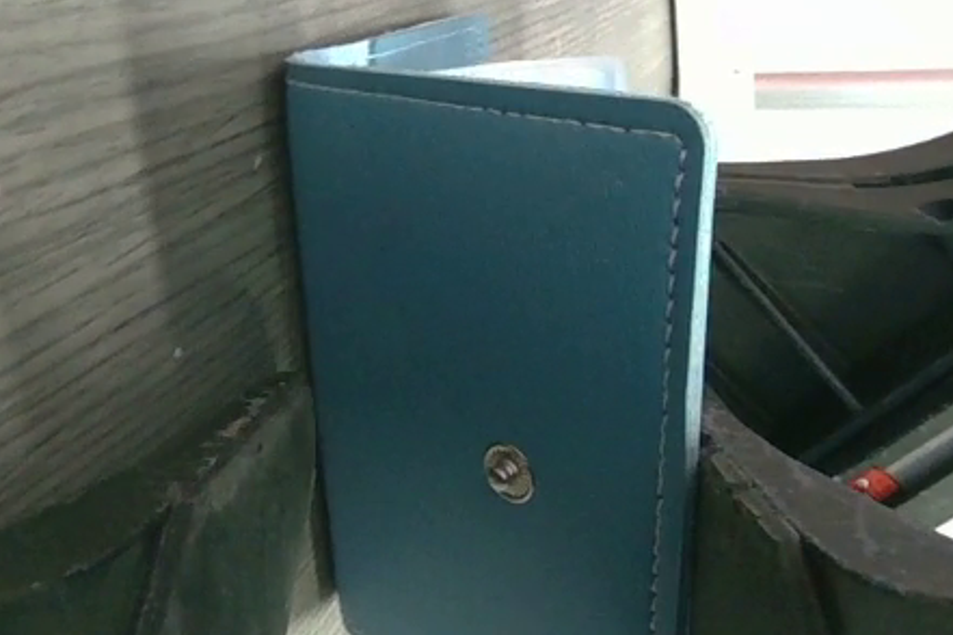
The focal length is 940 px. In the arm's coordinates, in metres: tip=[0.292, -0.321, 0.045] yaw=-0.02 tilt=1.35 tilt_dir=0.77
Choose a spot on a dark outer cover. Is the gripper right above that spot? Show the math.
Dark outer cover: pixel (495, 307)
Where the gripper would land: (383, 396)
Error right in the picture ≈ -0.019 m (measured parallel to the ground, though from here the point appears right of the landing spot)
Error up in the picture ≈ 0.018 m
Picture right, in the arm's axes = (cos(yaw), sin(yaw)) = (cos(-0.02), sin(-0.02)) = (1.000, -0.020)
Picture up, in the arm's axes = (-sin(yaw), cos(yaw)) = (0.020, 1.000)
Move = error right × picture right + error up × picture up = -0.019 × (1.000, -0.020) + 0.018 × (0.020, 1.000) = (-0.019, 0.018) m
New position = tip + move = (0.292, -0.321) + (-0.019, 0.018) = (0.273, -0.303) m
Distance to move = √((-0.019)² + 0.018²) = 0.026 m
Lined up (within 0.02 m)? 0.026 ≥ 0.02, so no
